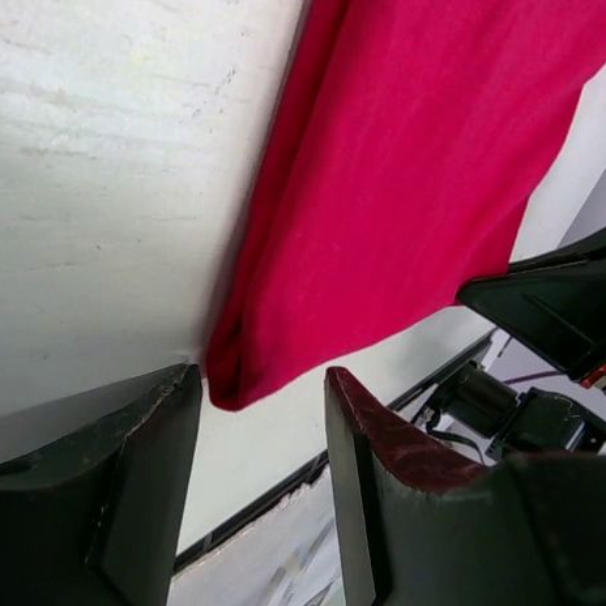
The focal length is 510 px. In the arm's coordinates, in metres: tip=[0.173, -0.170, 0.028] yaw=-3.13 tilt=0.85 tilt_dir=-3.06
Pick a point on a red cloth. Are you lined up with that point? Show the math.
Red cloth: pixel (427, 110)
Going straight down, the gripper lands at: (251, 370)
Offset right in the image ≈ 0.079 m
Offset up in the image ≈ 0.051 m
Image right, in the arm's axes = (cos(yaw), sin(yaw)) = (cos(-3.13), sin(-3.13)) = (-1.000, -0.012)
Image up, in the arm's axes = (-sin(yaw), cos(yaw)) = (0.012, -1.000)
Move = offset right · image right + offset up · image up = 0.079 · (-1.000, -0.012) + 0.051 · (0.012, -1.000) = (-0.078, -0.052) m
Goal = tip + move = (0.173, -0.170) + (-0.078, -0.052) = (0.095, -0.222) m
Distance to move = √((-0.078)² + (-0.052)²) = 0.094 m
Lined up (within 0.02 m)? 0.094 ≥ 0.02, so no
